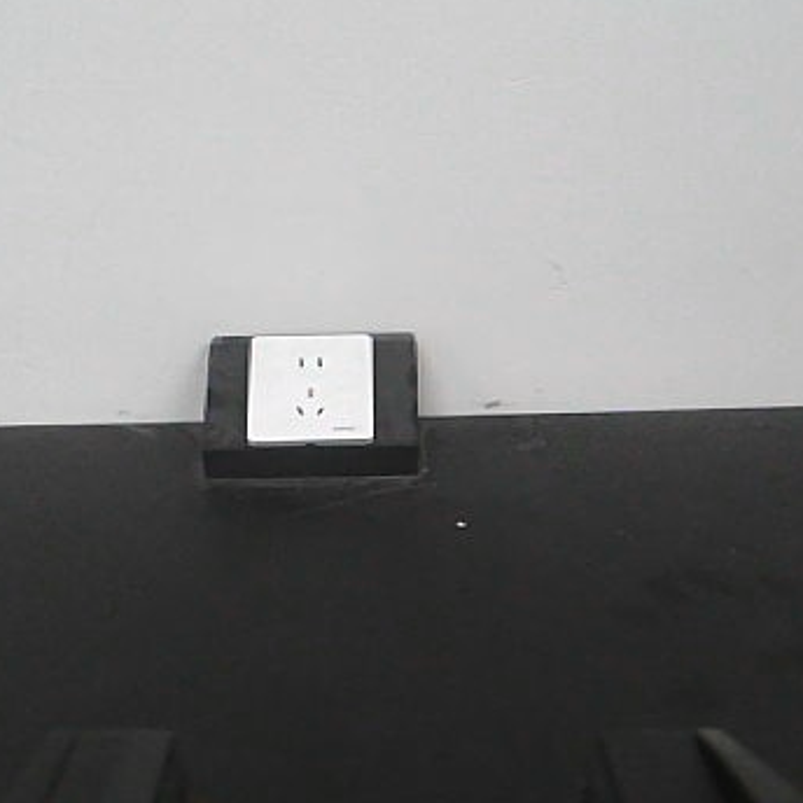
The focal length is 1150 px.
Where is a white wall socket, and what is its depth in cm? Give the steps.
Pixel: (311, 386)
Opposite edges: (249, 391), (373, 388)
Size in the image = sqrt((373 - 249)**2 + (391 - 388)**2) = 124 px
Actual size ~ 8.4 cm
Distance from the camera = focal length * actual size / size in the image = 1150 * 8.4 / 124 = 77.9 cm
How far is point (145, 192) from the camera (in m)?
0.764
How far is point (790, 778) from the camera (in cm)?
52.9
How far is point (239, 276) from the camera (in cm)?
79.5
